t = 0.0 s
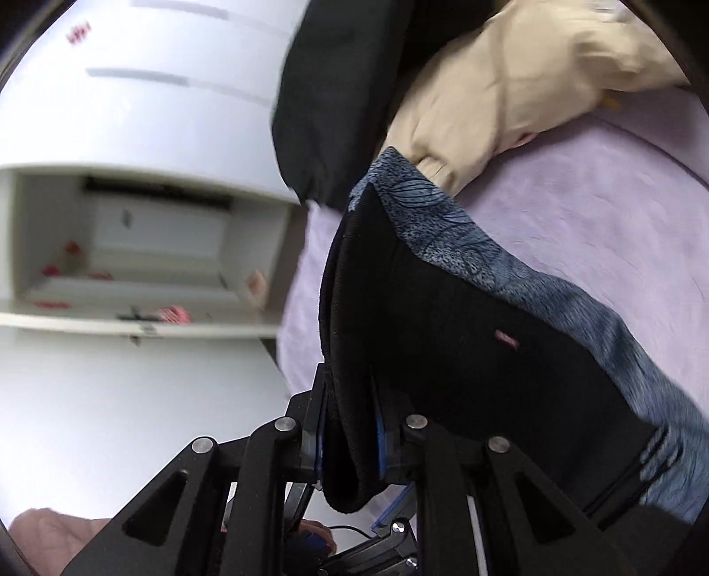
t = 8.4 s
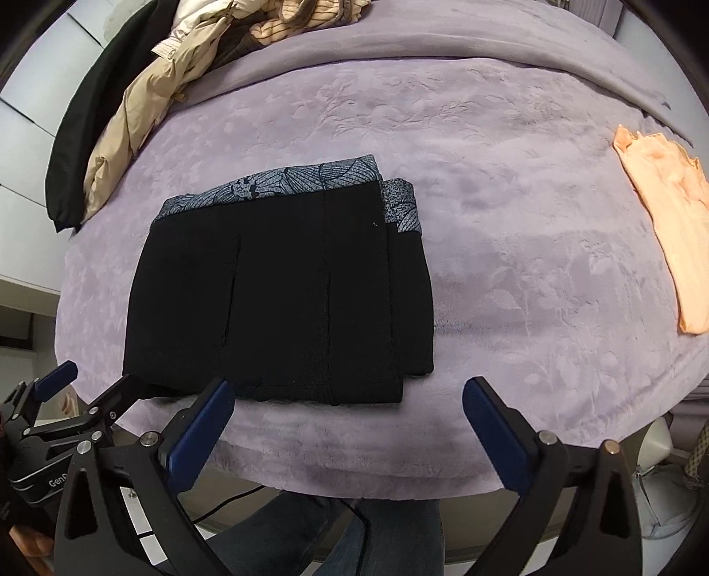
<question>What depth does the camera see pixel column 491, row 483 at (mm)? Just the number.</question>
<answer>190</answer>
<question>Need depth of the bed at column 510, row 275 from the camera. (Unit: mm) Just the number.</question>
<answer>215</answer>
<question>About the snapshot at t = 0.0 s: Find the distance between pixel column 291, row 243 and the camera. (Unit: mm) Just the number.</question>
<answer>1442</answer>
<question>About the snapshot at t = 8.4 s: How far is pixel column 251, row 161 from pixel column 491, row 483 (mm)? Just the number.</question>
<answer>452</answer>
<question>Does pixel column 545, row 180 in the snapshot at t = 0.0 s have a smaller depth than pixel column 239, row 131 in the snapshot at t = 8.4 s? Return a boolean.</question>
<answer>true</answer>
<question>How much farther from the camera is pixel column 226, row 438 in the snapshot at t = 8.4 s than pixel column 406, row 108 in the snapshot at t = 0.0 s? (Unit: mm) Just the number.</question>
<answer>37</answer>
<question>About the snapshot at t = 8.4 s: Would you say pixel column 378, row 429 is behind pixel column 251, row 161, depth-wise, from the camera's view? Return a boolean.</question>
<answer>false</answer>
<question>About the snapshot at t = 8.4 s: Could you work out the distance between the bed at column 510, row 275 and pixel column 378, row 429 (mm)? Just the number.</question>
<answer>179</answer>
